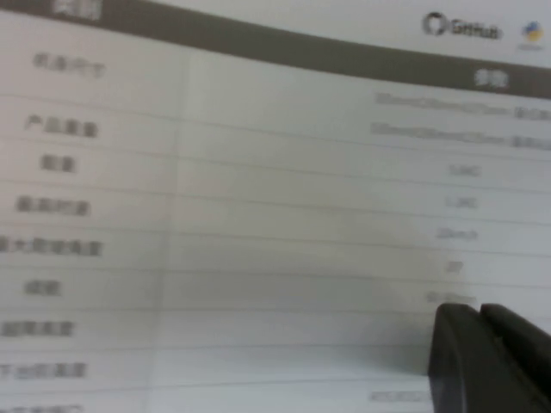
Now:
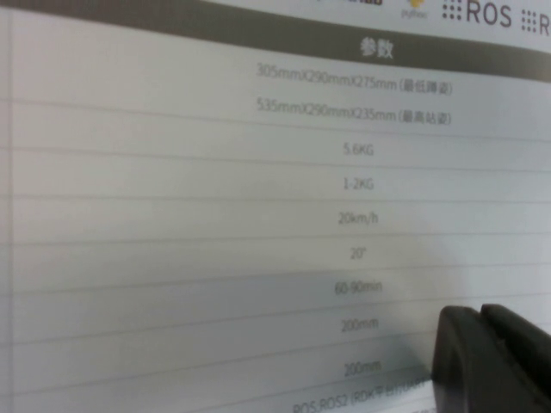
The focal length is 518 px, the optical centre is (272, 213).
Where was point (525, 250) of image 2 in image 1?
out of view
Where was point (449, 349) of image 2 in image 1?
on the gripper
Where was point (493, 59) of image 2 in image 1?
out of view
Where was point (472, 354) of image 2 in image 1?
on the gripper
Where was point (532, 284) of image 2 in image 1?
out of view
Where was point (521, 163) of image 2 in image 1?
out of view
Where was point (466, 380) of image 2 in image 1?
on the gripper
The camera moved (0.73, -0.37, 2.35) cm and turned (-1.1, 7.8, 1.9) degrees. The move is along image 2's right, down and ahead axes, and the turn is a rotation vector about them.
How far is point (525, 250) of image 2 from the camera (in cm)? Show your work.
In image 1: out of view, so can't triangulate
Depth by eye ≈ 18.2 cm
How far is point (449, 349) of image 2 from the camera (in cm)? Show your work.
In image 1: it moves with the camera, so can't triangulate
Depth by eye ≈ 10.2 cm
